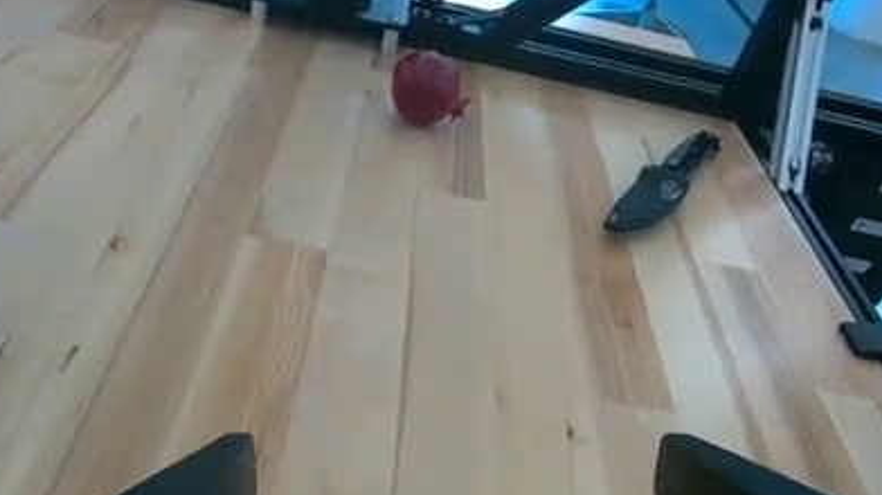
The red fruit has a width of 4.6 centimetres.
